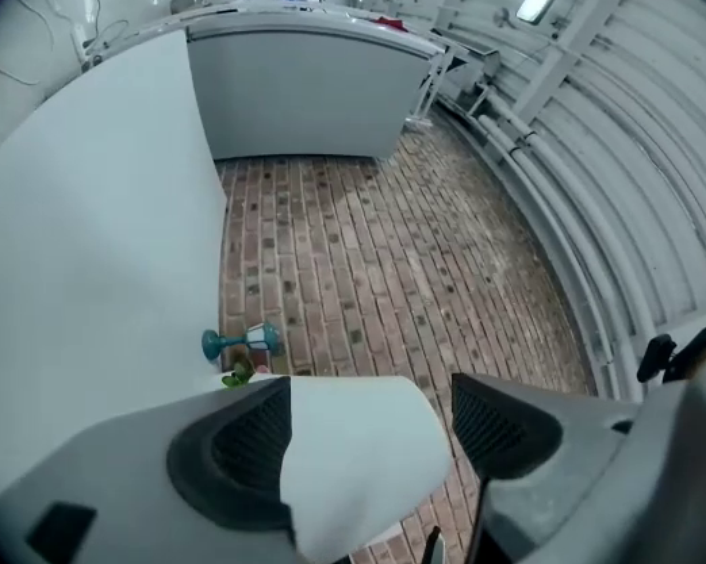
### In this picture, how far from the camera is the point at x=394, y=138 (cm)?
Approximately 81.2 centimetres

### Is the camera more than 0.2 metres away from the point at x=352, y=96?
Yes

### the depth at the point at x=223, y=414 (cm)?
Approximately 4.8 centimetres

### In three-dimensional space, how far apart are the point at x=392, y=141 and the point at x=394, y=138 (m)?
Approximately 0.017 metres

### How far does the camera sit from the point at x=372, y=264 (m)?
Approximately 0.730 metres

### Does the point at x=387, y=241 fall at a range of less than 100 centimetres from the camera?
Yes

